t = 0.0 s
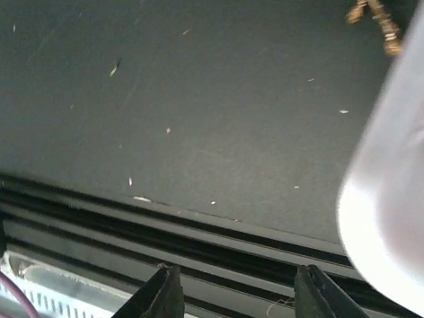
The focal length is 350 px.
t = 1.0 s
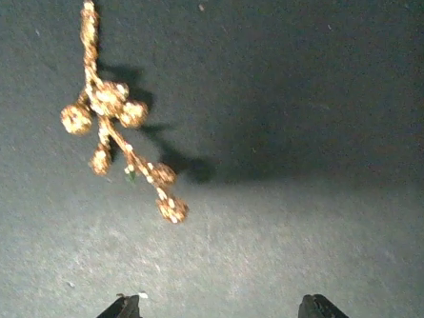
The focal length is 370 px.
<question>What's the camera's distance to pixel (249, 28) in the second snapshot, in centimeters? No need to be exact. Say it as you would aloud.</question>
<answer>Twelve centimetres</answer>
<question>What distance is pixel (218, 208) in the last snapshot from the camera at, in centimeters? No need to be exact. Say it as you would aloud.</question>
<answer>Thirteen centimetres</answer>
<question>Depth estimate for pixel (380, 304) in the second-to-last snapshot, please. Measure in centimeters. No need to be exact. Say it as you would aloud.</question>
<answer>Twenty-four centimetres</answer>
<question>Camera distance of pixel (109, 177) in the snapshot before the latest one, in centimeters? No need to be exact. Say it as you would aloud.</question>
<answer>Thirty-one centimetres</answer>
